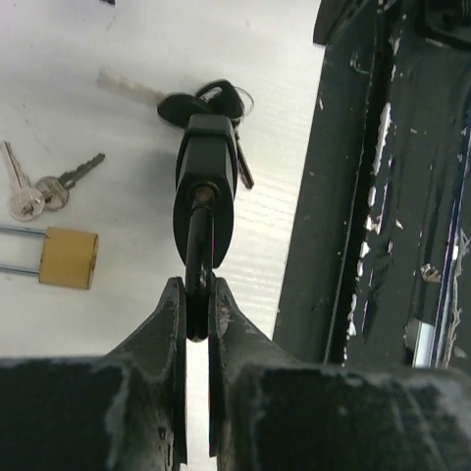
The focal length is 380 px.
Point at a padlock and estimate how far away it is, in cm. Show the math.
Location: (69, 250)
Opposite edges: (20, 273), (27, 228)
Span in pixels = √((27 − 20)² + (273 − 228)²) = 46 px
Real span ≈ 2.5 cm
Distance from the camera = focal length × real span ÷ span in pixels = 380 × 2.5 ÷ 46 = 20.7 cm
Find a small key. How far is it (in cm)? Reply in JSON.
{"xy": [54, 188], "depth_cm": 20.8}
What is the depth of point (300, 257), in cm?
24.8
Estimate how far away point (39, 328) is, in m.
0.205
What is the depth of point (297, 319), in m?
0.246
